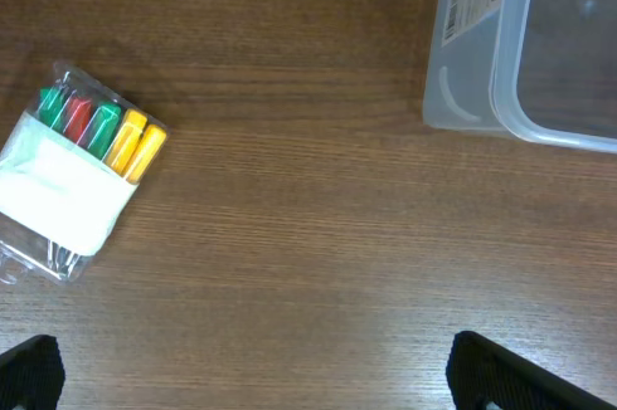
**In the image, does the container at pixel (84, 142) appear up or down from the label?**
down

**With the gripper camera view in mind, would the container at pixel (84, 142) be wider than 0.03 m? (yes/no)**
yes

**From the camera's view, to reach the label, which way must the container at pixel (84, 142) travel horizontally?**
right

